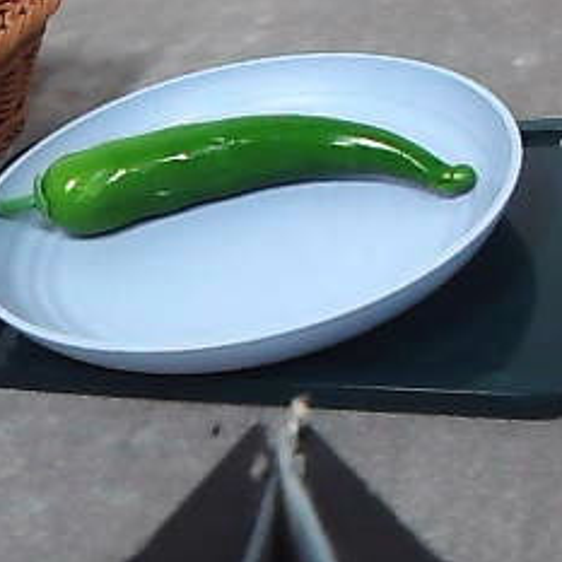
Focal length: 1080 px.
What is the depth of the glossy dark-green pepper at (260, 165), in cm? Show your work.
Actual size ≈ 14.5 cm
Opposite edges: (35, 192), (420, 146)
Apparent size = sqrt((420 - 35)^2 + (192 - 146)^2) = 388 px
Distance = focal length * actual size / apparent size = 1080 * 14.5 / 388 = 40.4 cm
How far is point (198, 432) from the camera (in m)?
0.327
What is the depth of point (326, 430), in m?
0.317
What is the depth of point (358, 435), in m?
0.313
